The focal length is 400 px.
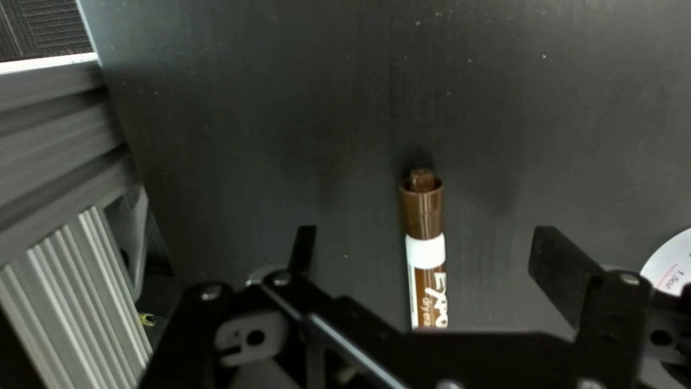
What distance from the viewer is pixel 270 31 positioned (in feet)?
0.494

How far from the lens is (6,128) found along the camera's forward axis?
0.363 ft

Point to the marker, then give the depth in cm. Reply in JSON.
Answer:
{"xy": [425, 252], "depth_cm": 18.0}

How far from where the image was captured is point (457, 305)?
20.7cm

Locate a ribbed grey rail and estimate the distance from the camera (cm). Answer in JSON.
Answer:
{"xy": [70, 292], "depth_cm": 12.8}

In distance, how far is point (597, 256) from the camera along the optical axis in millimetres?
193

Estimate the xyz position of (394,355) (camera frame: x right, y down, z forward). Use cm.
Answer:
(0.9, 3.2, 7.8)

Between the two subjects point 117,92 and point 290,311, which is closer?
point 290,311

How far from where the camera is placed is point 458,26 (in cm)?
14.9

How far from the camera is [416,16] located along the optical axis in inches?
5.81

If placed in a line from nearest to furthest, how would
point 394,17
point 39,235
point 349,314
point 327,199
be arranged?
1. point 349,314
2. point 39,235
3. point 394,17
4. point 327,199

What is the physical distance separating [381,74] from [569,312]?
109mm

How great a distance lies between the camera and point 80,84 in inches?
5.63

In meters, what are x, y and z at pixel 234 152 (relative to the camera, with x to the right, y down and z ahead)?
(-0.050, -0.019, 0.173)

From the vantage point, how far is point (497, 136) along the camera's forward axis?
6.59 inches

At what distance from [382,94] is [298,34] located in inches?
1.56

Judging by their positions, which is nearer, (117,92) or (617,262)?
(117,92)

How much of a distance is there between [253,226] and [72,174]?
0.076 meters

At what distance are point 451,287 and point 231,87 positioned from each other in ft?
0.462
